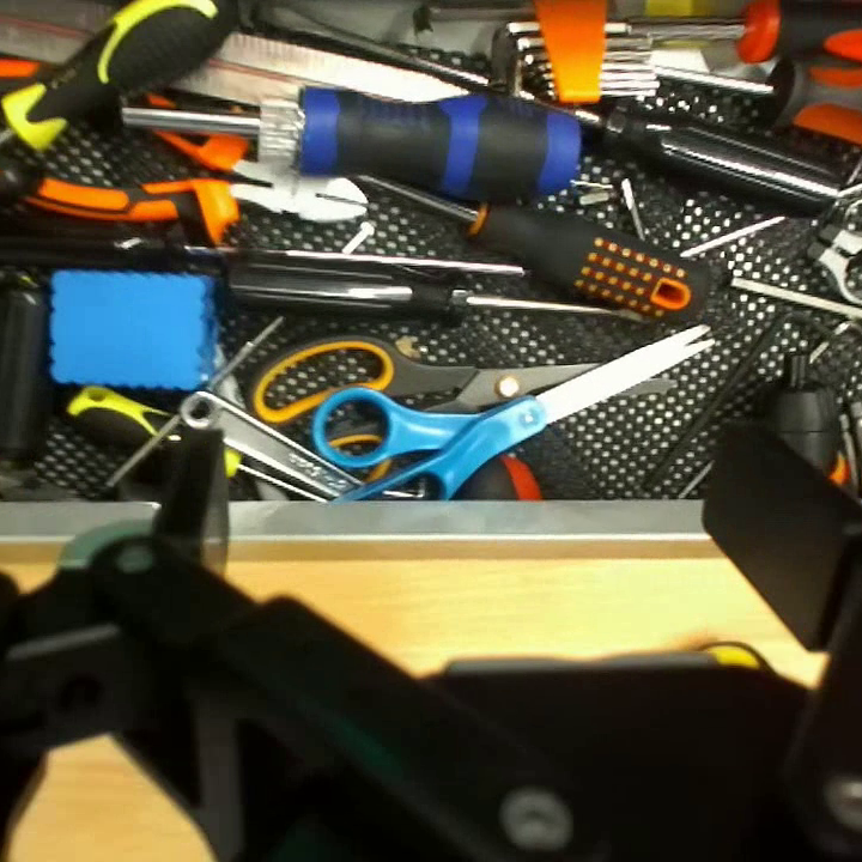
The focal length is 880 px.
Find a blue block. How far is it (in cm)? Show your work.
Position in the image: (133, 319)
Opposite edges: (131, 387), (135, 272)
Size in the image = √((135 − 131)² + (387 − 272)²) = 115 px
Physical size ≈ 5.1 cm
Distance = focal length × physical size / size in the image = 880 × 5.1 / 115 = 39.0 cm
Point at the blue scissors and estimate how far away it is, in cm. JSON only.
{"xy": [468, 438], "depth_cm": 42.3}
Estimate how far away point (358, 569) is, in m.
0.36
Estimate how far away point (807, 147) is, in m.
0.41
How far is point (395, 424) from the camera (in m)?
0.42
